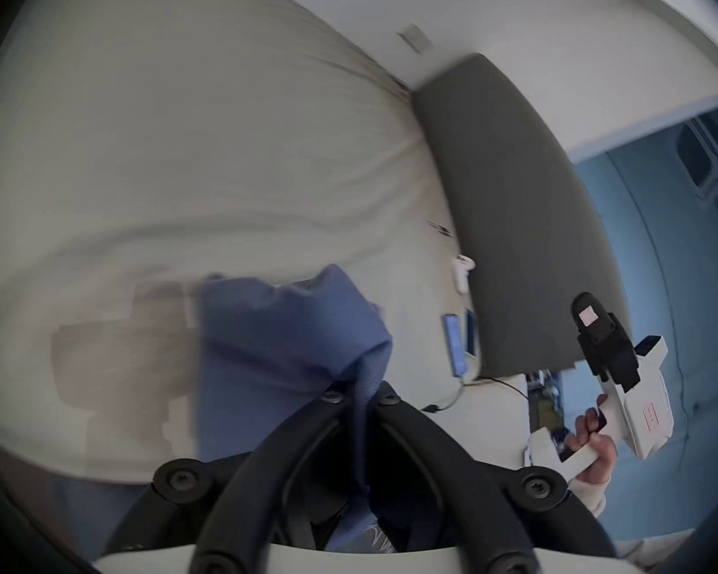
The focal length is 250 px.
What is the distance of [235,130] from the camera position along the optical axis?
0.297 m

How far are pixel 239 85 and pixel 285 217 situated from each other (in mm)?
285

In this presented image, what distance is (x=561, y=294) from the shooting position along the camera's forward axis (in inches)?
22.13

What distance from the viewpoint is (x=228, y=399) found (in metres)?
0.190

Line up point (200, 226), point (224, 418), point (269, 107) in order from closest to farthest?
point (224, 418), point (200, 226), point (269, 107)

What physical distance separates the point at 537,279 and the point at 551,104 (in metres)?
0.762

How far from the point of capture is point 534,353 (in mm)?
598

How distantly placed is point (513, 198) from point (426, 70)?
96.2 centimetres

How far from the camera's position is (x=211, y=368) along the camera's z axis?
7.71 inches

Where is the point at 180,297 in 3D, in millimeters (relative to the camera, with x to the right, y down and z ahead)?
(-178, 13, 208)

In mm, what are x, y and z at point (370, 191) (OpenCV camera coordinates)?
(26, -210, 517)

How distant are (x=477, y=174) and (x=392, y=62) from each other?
838 millimetres

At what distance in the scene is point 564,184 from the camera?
562mm

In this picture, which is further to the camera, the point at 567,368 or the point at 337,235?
the point at 567,368

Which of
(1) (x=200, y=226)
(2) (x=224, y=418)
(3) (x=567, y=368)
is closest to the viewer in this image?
(2) (x=224, y=418)

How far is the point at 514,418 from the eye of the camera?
26.38 inches

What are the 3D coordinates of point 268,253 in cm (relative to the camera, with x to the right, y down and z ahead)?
(-11.6, -4.1, 30.0)

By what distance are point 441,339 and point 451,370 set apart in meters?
0.089

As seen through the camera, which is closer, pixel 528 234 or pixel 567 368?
pixel 567 368

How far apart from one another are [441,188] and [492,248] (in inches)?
12.72

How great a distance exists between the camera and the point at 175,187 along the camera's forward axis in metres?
0.223

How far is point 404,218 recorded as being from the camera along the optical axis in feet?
1.944

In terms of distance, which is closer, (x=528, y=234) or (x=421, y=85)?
(x=528, y=234)
